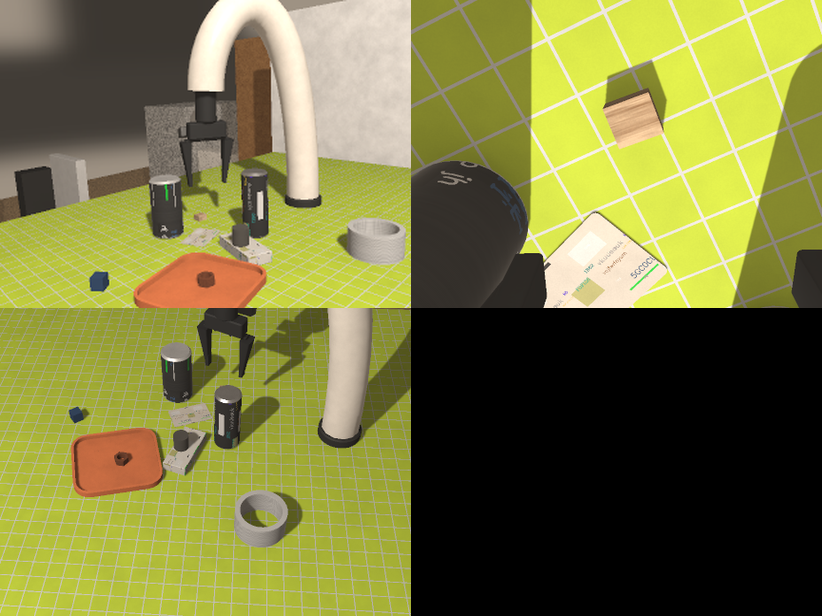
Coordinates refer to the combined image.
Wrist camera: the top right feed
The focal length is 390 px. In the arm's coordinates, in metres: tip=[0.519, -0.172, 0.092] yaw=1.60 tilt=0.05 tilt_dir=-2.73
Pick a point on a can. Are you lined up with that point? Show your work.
Can: at (439, 250)
Spot straight below the gripper: (661, 163)
Error right in the picture: about -0.079 m
Error up in the picture: about -0.006 m
Picture right, in the arm's axes = (cos(yaw), sin(yaw)) = (cos(1.60), sin(1.60)) = (-0.029, 1.000)
Picture up, in the arm's axes = (-sin(yaw), cos(yaw)) = (-1.000, -0.029)
Move = error right * picture right + error up * picture up = -0.079 * (-0.029, 1.000) + (-0.006) * (-1.000, -0.029) = (0.008, -0.079) m
New position = tip + move = (0.519, -0.172) + (0.008, -0.079) = (0.527, -0.251) m
Distance to move = sqrt(0.008^2 + (-0.079)^2) = 0.079 m
Lined up (within 0.02 m)? 0.079 >= 0.02, so no
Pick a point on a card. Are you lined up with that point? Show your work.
Card: at (593, 282)
Spot straight below the gripper: (661, 163)
Error right in the picture: about -0.037 m
Error up in the picture: about -0.070 m
Picture right, in the arm's axes = (cos(yaw), sin(yaw)) = (cos(1.60), sin(1.60)) = (-0.029, 1.000)
Picture up, in the arm's axes = (-sin(yaw), cos(yaw)) = (-1.000, -0.029)
Move = error right * picture right + error up * picture up = -0.037 * (-0.029, 1.000) + (-0.070) * (-1.000, -0.029) = (0.071, -0.035) m
New position = tip + move = (0.519, -0.172) + (0.071, -0.035) = (0.590, -0.207) m
Distance to move = sqrt(0.071^2 + (-0.035)^2) = 0.079 m
Lined up (within 0.02 m)? 0.079 >= 0.02, so no
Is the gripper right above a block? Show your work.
Block: at (633, 119)
Spot straight below the gripper: (661, 163)
Error right in the picture: about -0.013 m
Error up in the picture: about 0.026 m
Picture right, in the arm's axes = (cos(yaw), sin(yaw)) = (cos(1.60), sin(1.60)) = (-0.029, 1.000)
Picture up, in the arm's axes = (-sin(yaw), cos(yaw)) = (-1.000, -0.029)
Move = error right * picture right + error up * picture up = -0.013 * (-0.029, 1.000) + 0.026 * (-1.000, -0.029) = (-0.026, -0.014) m
New position = tip + move = (0.519, -0.172) + (-0.026, -0.014) = (0.493, -0.186) m
Distance to move = sqrt((-0.026)^2 + (-0.014)^2) = 0.030 m
Lined up (within 0.02 m)? 0.030 >= 0.02, so no
